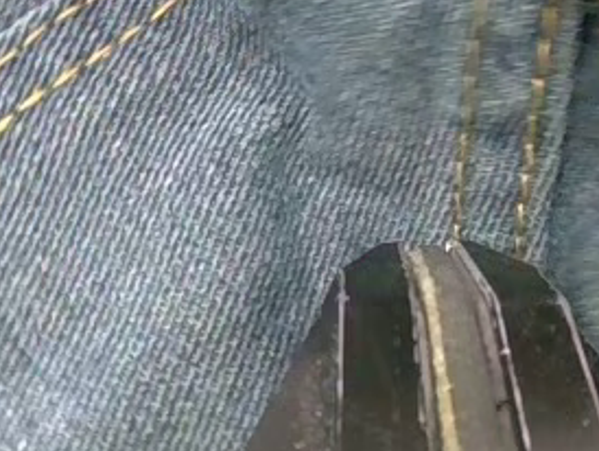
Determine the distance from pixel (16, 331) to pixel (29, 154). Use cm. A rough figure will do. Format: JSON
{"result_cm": 2}
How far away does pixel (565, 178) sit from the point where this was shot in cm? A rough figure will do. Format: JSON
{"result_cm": 9}
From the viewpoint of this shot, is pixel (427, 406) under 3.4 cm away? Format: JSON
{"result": false}
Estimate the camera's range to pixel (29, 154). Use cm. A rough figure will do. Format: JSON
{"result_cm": 10}
